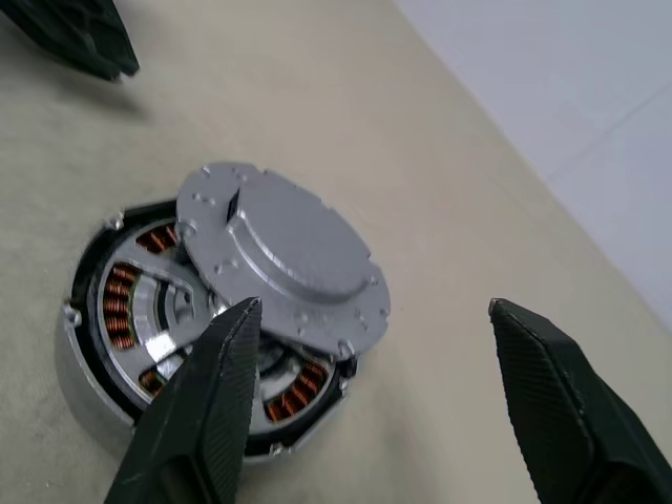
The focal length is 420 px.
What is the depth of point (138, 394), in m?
0.110
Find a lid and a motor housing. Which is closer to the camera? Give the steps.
Lid: pixel (277, 247), depth ≈ 13.8 cm
Motor housing: pixel (100, 363), depth ≈ 11.3 cm
Compare the depths: 11.3 < 13.8
Closer: motor housing
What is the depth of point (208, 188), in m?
0.147
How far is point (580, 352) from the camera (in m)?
0.076
